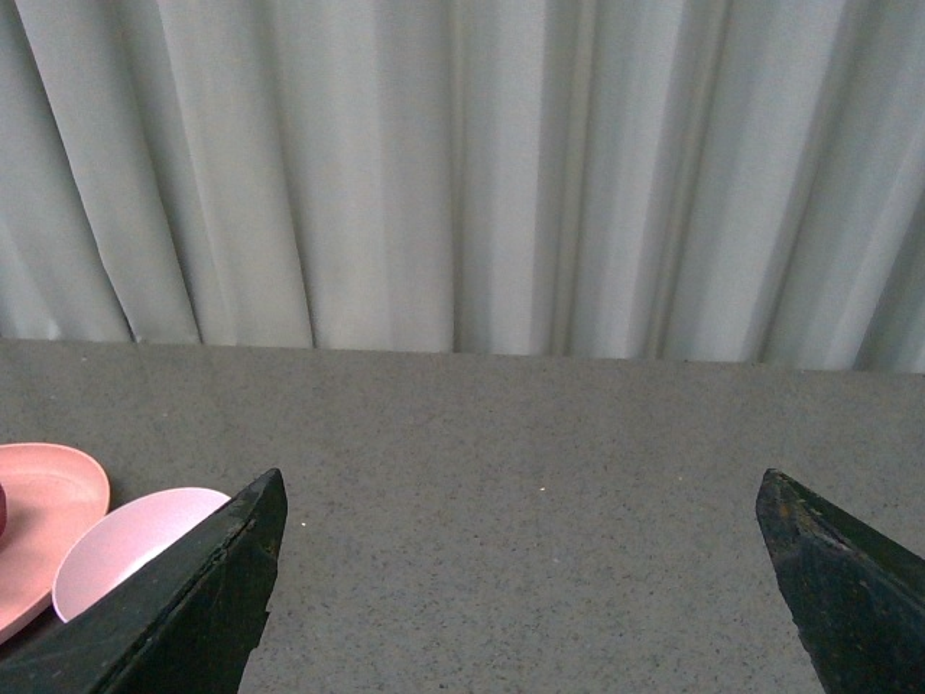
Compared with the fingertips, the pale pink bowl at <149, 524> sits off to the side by 25 centimeters left.
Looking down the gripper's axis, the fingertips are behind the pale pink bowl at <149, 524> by 23 centimeters.
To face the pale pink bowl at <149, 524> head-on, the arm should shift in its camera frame down.
